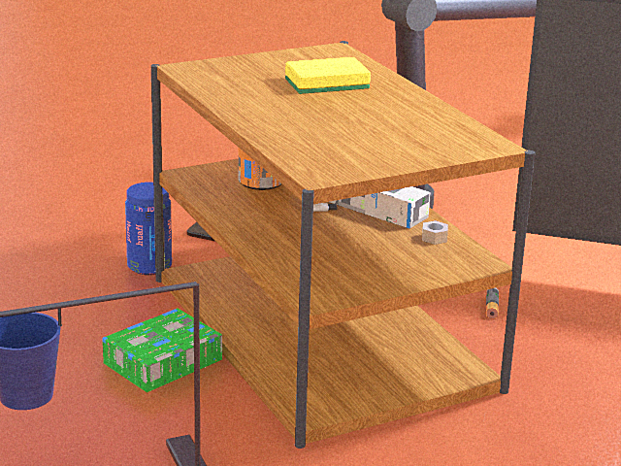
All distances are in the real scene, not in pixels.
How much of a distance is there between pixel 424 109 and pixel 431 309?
0.346m

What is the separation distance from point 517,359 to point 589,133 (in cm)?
34.9

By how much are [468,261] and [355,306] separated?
19.1cm

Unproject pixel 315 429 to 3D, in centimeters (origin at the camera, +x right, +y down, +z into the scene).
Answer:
(0.6, 23.7, 158.9)

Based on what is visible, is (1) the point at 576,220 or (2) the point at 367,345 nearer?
(2) the point at 367,345

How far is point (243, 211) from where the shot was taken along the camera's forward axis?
177.3cm

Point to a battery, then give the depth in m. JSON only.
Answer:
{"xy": [492, 303], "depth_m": 1.890}

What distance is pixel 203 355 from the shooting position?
68.21 inches

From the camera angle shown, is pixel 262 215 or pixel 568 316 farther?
pixel 568 316

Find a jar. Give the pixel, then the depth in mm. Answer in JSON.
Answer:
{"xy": [145, 228], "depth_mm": 1938}

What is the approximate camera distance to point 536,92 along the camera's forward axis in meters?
1.879

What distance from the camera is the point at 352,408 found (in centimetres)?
163.3

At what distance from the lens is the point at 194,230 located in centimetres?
210.4

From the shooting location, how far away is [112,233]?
2.104 meters

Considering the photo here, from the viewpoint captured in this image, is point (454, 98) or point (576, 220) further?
point (454, 98)

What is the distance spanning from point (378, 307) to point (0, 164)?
1.034m

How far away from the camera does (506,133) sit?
2.562 meters

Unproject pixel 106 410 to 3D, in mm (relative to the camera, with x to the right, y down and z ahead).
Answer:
(-255, 221, 1644)

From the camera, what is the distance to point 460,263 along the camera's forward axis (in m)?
1.649
